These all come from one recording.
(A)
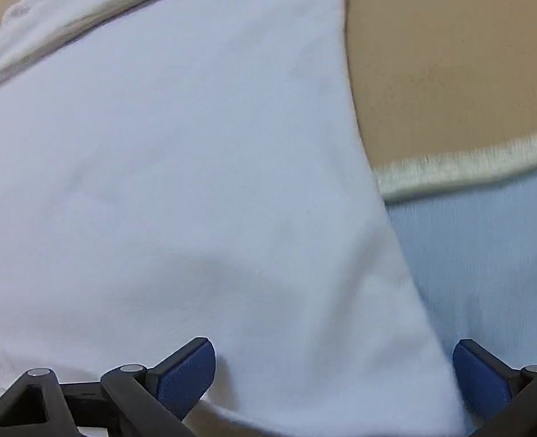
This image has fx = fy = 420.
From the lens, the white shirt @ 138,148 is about 22.7 cm away.
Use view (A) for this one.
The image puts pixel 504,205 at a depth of 15.0 cm.
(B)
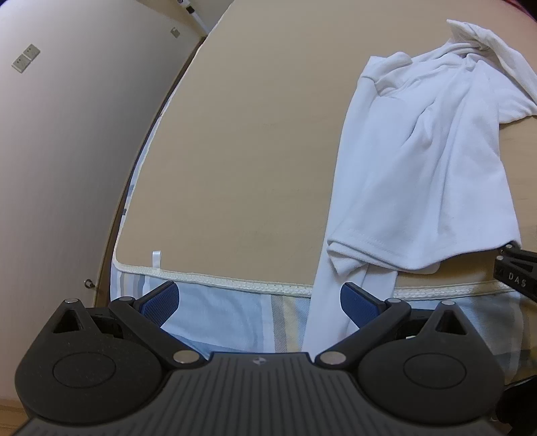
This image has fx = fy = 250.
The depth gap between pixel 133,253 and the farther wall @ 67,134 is 54.5 cm.
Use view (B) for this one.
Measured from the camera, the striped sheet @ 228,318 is 28.8 cm away.
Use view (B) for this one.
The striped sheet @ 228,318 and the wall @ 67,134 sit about 130.8 cm from each other.
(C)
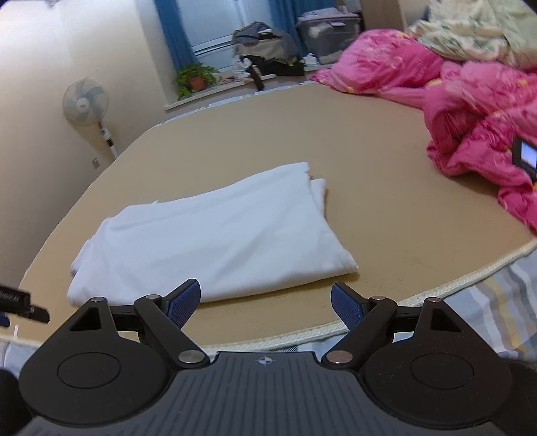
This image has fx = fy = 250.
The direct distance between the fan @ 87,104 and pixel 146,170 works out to 141.5 cm.
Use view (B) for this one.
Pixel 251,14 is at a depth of 68.2 cm.
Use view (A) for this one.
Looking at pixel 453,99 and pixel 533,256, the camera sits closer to pixel 533,256.
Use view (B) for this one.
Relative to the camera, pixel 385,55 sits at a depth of 33.7 cm.
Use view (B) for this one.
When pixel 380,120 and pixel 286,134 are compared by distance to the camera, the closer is pixel 380,120.
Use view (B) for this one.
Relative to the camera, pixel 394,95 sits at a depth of 28.3 cm.
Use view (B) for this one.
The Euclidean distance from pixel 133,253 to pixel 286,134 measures 31.8 cm.
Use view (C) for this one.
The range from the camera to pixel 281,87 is 150.0 cm.
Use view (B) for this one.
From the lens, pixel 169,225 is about 37.7 cm away.
